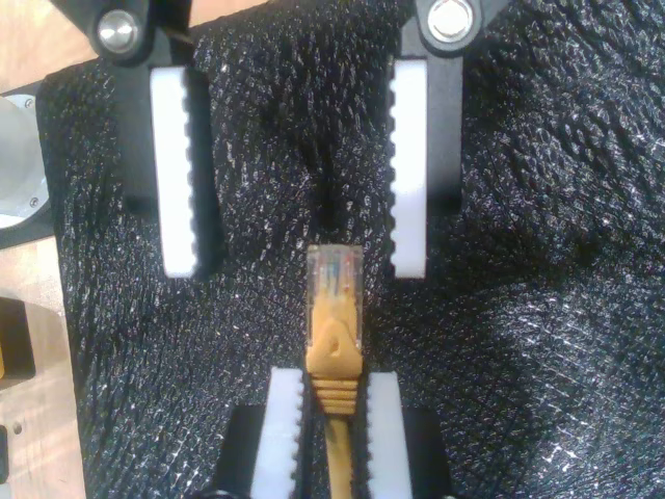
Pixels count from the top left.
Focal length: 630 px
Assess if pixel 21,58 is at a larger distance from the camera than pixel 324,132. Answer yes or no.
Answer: Yes.
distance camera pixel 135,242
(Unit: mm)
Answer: 451 mm.
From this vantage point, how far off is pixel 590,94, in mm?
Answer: 388 mm.
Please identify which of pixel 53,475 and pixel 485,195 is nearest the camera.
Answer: Pixel 485,195.
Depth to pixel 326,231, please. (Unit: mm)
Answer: 410 mm.
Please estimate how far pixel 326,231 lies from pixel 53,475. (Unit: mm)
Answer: 293 mm.
